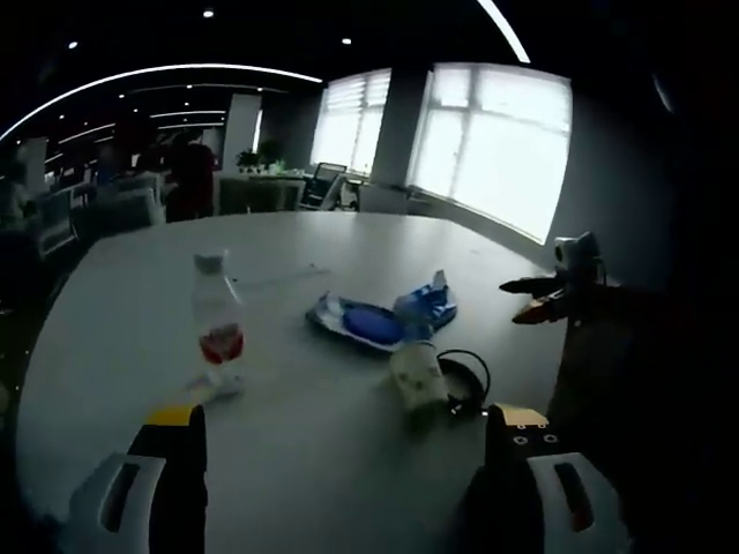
Input: Length of the straight line joining the bottle at (217, 329) and the surface at (517, 339), in inches?
Output: approx. 21.4 inches
Input: whether the bottle at (217, 329) is farther from the viewer than the surface at (478, 257)
Yes or no?
Output: no
Input: Is the surface at (517, 339) farther from the camera than the surface at (193, 418)? Yes or no?
Output: yes
Input: Which object, the surface at (544, 187) or the surface at (417, 109), has more distance to the camera?
Output: the surface at (417, 109)
Input: what depth is the surface at (266, 423) at
In inches, please.
Output: approx. 9.4 inches
Input: The surface at (544, 187) from the surface at (397, 433), distance, in inches?
Output: approx. 92.1 inches
Input: What's the camera depth reading for the surface at (397, 433), in inches?
Output: approx. 10.0 inches
